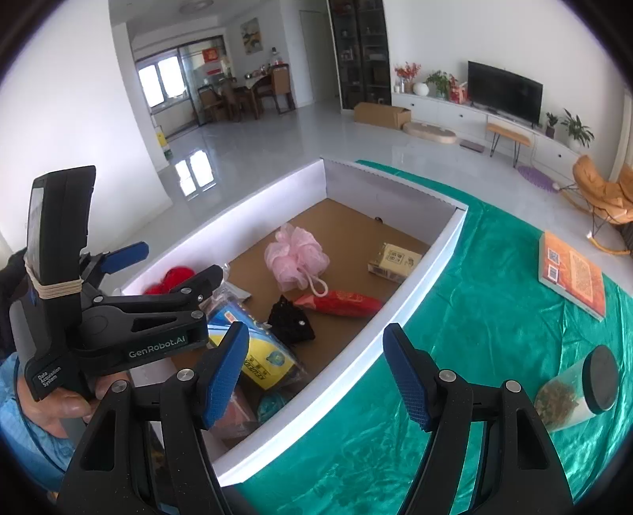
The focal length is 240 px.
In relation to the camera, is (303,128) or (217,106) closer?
(303,128)

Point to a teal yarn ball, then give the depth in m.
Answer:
(271, 403), 0.245 m

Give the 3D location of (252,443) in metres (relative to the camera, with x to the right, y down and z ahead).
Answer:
(-0.047, 0.138, 0.146)

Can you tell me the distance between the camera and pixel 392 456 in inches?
7.29

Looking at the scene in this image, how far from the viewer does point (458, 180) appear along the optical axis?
1.53 meters

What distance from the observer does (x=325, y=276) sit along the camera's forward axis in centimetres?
36.9

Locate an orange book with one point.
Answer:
(574,273)

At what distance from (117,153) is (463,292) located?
84.44 inches

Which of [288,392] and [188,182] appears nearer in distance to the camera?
[288,392]

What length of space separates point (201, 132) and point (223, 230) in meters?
4.58

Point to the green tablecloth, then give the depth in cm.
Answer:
[474, 316], 28.2 cm

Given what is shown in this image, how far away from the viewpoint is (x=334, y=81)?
3.42 metres

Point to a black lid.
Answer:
(602,380)

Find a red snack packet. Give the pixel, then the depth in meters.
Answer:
(340, 302), 0.314 meters

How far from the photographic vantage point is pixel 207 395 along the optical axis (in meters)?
0.06

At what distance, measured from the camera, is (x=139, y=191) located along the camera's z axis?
62.37 inches

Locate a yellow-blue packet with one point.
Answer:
(253, 352)

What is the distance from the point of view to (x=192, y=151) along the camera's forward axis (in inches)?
117.60

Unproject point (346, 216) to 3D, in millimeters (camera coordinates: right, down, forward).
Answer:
(64, -87, 460)

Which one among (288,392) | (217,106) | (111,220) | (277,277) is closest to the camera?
(288,392)

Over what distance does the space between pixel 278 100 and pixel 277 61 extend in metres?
0.78

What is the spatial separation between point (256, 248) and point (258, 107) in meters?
4.09

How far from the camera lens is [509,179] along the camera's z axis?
1.49 meters
